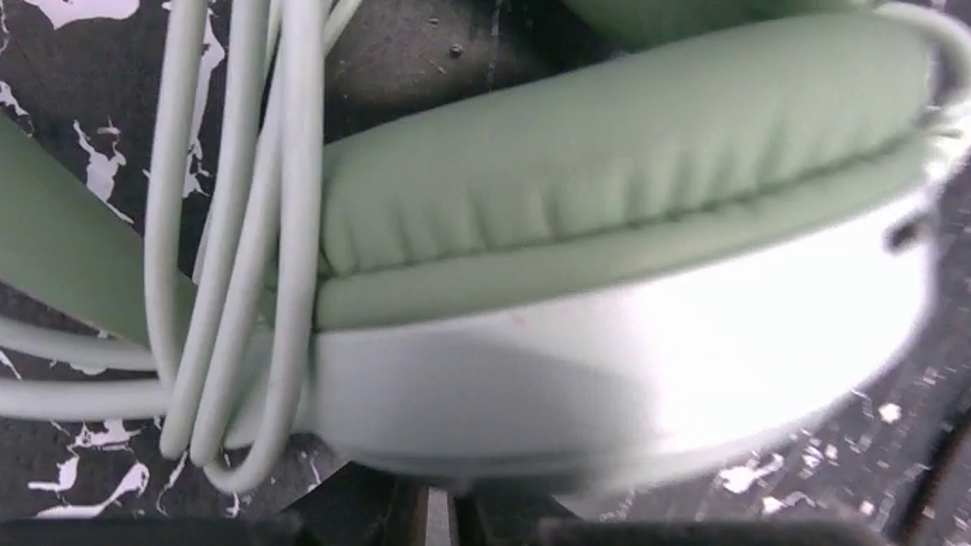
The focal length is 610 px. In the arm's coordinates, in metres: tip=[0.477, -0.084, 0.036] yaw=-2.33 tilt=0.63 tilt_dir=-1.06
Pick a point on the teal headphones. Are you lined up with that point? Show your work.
Teal headphones: pixel (511, 289)
Spot straight below the gripper: (423, 391)
Error right in the image ≈ -0.005 m, ignoring height (the point only appears right of the landing spot because of the viewpoint)
Error up in the image ≈ 0.044 m
Image right, in the arm's axes = (cos(yaw), sin(yaw)) = (cos(-2.33), sin(-2.33)) = (-0.688, -0.725)
Image up, in the arm's axes = (-sin(yaw), cos(yaw)) = (0.725, -0.688)
Move = error right × image right + error up × image up = -0.005 × (-0.688, -0.725) + 0.044 × (0.725, -0.688) = (0.035, -0.027) m
Target = tip + move = (0.477, -0.084) + (0.035, -0.027) = (0.512, -0.111) m
Distance to move = √(0.035² + (-0.027)²) = 0.044 m
Lined up (within 0.02 m)? 0.044 ≥ 0.02, so no
